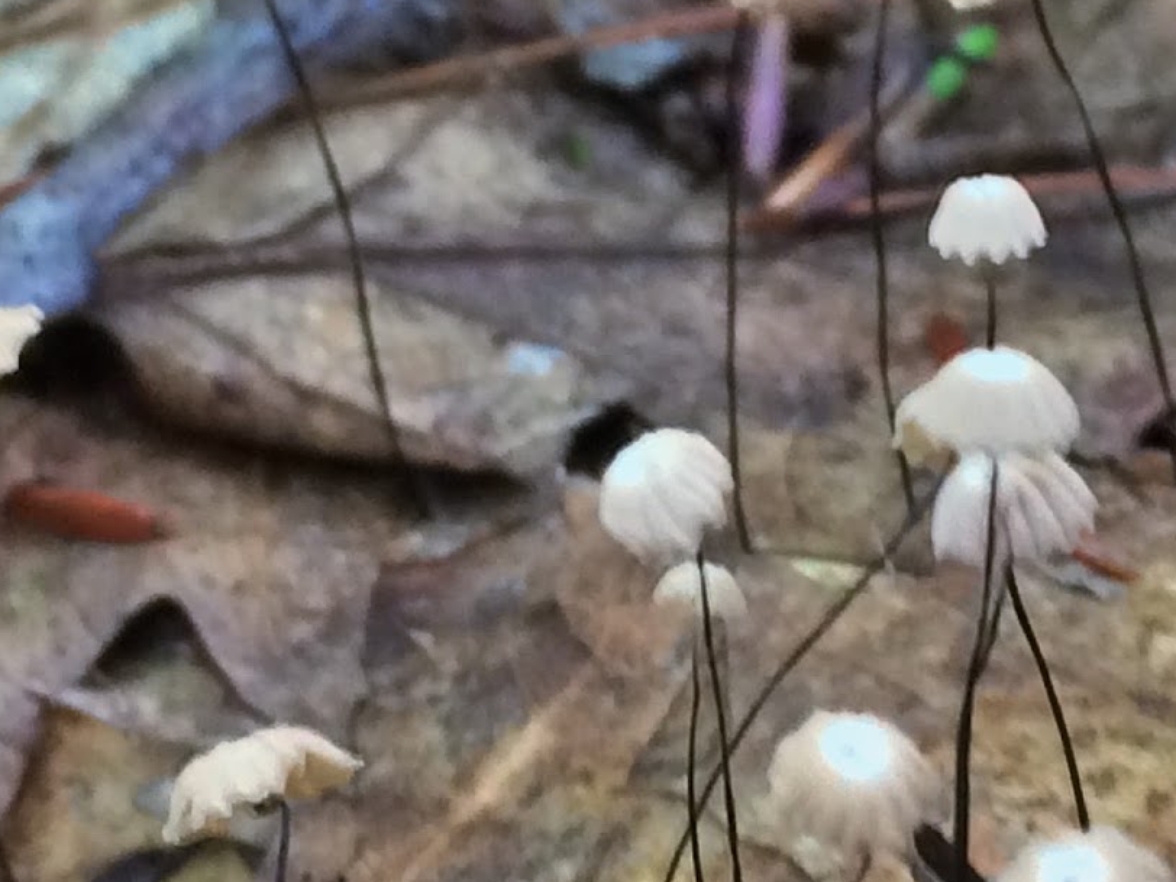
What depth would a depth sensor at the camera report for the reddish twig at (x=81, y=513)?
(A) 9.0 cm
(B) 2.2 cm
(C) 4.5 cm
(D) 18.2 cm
(D) 18.2 cm
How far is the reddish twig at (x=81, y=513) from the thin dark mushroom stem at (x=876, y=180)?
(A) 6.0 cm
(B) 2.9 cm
(A) 6.0 cm
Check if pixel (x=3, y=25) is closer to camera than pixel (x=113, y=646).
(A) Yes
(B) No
(B) No
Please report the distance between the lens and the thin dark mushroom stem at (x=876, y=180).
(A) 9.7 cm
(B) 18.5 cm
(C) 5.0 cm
(B) 18.5 cm
